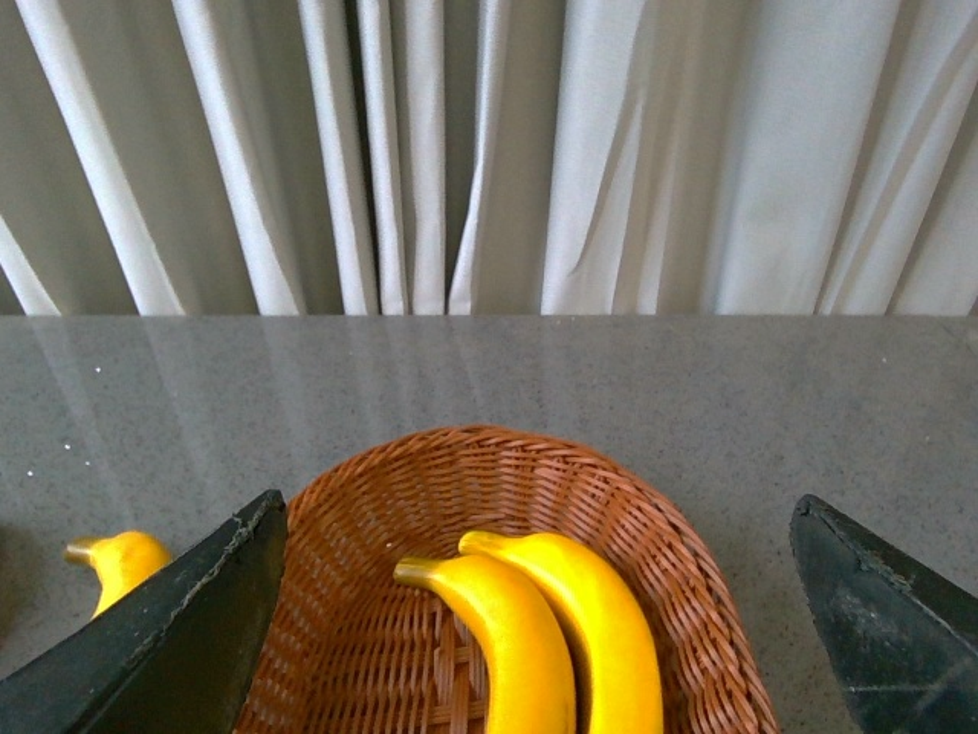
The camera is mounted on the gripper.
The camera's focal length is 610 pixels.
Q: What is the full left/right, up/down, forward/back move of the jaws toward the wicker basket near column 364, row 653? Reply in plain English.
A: Move the gripper 2.9 inches left, 8.7 inches down and 5.1 inches forward.
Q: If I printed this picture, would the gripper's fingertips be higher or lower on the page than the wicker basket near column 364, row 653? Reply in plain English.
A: The gripper's fingertips are higher in the picture.
